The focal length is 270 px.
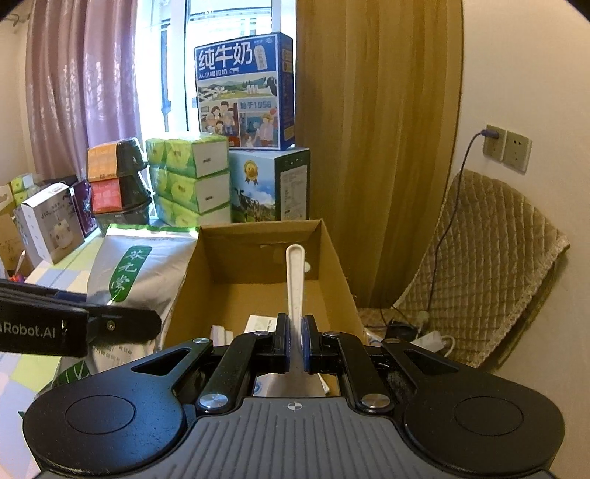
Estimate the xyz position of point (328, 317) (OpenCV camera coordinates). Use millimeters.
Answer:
(56, 104, 451)

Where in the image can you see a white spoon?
(295,280)

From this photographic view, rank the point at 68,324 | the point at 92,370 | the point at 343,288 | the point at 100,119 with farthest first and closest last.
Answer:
the point at 100,119
the point at 343,288
the point at 92,370
the point at 68,324

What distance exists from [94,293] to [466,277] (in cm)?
74.8

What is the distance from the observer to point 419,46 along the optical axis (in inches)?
21.61

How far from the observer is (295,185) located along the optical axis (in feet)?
2.06

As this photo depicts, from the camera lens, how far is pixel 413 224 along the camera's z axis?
86.6 cm

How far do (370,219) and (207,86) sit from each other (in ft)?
1.99

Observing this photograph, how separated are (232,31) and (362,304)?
2374mm

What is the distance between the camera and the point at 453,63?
1.870ft

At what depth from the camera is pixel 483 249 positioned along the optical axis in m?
0.56

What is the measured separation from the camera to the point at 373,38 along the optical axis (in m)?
0.54

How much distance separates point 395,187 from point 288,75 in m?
0.46

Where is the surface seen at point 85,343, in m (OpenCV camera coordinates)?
(-0.090, 0.038, 0.090)

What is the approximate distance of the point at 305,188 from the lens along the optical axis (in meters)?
0.66

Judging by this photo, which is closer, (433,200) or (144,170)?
(144,170)

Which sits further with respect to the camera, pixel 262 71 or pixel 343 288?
pixel 262 71

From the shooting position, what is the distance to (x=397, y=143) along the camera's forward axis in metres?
0.71
